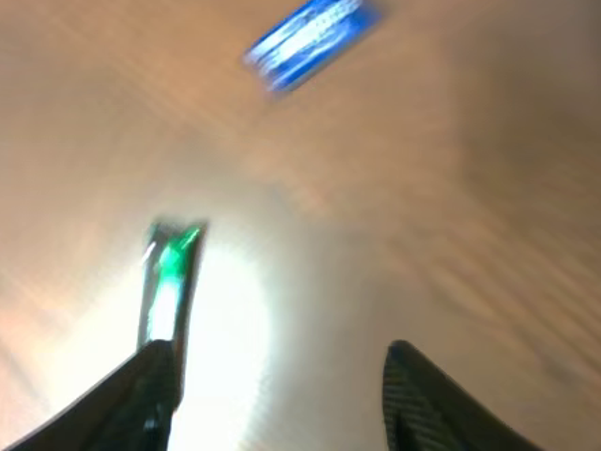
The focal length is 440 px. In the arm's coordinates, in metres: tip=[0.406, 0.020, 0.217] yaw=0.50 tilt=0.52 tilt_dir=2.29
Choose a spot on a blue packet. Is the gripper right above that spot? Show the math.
Blue packet: at (337, 15)
Where the gripper would land: (311, 270)
Error right in the picture ≈ 0.017 m
Error up in the picture ≈ 0.180 m
Picture right, in the arm's axes = (cos(yaw), sin(yaw)) = (cos(0.50), sin(0.50)) = (0.878, 0.479)
Picture up, in the arm's axes = (-sin(yaw), cos(yaw)) = (-0.479, 0.878)
Move = error right * picture right + error up * picture up = 0.017 * (0.878, 0.479) + 0.180 * (-0.479, 0.878) = (-0.071, 0.166) m
Goal = tip + move = (0.406, 0.020) + (-0.071, 0.166) = (0.335, 0.186) m
Length of the move = sqrt((-0.071)^2 + 0.166^2) = 0.181 m
Lined up (within 0.02 m)? 0.181 >= 0.02, so no
